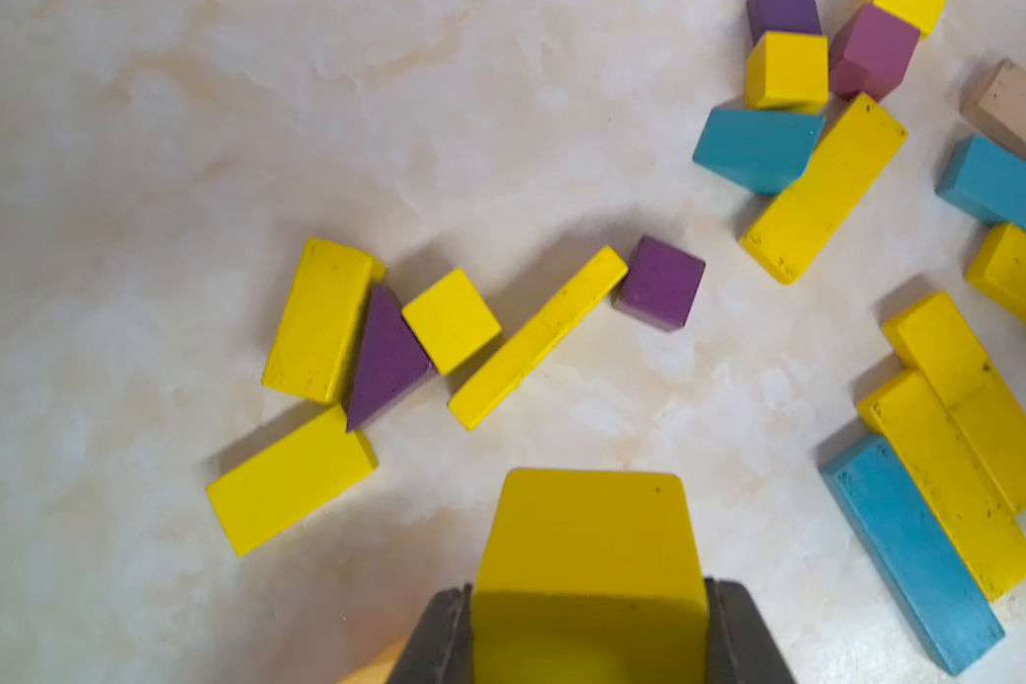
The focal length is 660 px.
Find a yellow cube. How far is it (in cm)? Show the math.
Position in the image: (453, 323)
Opposite edges: (428, 289), (474, 354)
Size in the image = sqrt((474 - 428)^2 + (354 - 289)^2) = 80 px
Physical size: about 3.1 cm
Distance = focal length * physical size / size in the image = 660 * 3.1 / 80 = 25.6 cm
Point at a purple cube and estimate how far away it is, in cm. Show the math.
Position in the image: (663, 274)
Opposite edges: (646, 320), (676, 248)
Size in the image = sqrt((676 - 646)^2 + (320 - 248)^2) = 78 px
Physical size: about 3.1 cm
Distance = focal length * physical size / size in the image = 660 * 3.1 / 78 = 26.2 cm
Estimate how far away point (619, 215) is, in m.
0.312
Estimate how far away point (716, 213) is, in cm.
31.6
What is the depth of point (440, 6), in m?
0.323
